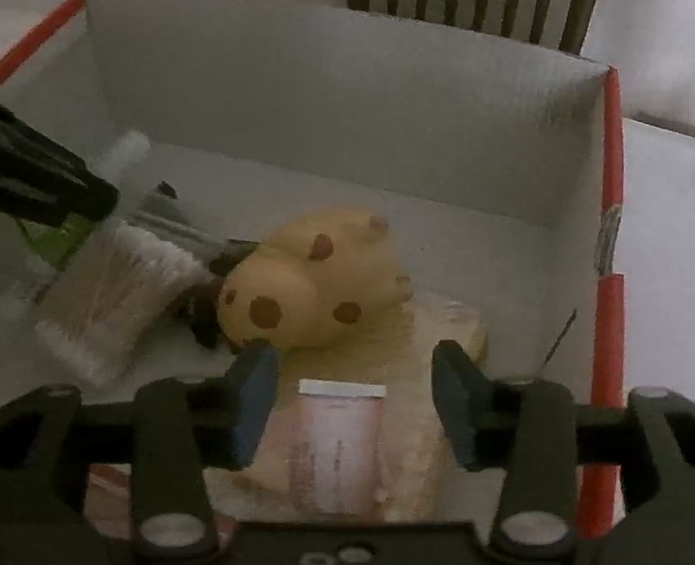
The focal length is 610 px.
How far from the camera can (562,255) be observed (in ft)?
0.876

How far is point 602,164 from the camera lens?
0.210m

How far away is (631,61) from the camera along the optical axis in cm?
100.8

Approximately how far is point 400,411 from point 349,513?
5.5cm

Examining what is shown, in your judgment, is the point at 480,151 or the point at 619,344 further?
the point at 480,151

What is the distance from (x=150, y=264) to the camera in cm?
25.9

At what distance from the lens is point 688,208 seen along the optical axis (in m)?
0.330

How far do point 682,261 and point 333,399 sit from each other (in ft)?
0.735

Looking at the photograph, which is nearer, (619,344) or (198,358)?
(619,344)

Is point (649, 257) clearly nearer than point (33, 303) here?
No

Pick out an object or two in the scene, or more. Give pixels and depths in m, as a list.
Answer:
- tan spotted toy (312, 283): 0.223 m

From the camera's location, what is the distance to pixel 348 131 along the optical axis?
12.14 inches

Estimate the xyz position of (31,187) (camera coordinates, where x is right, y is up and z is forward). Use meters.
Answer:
(-0.095, 0.026, 0.165)

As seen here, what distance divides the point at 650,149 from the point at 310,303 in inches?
10.57

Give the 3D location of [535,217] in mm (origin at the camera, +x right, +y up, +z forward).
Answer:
(100, 33, 314)

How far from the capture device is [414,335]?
25.0cm

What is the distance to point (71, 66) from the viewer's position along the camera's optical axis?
296mm

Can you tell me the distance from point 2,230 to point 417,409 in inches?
8.63
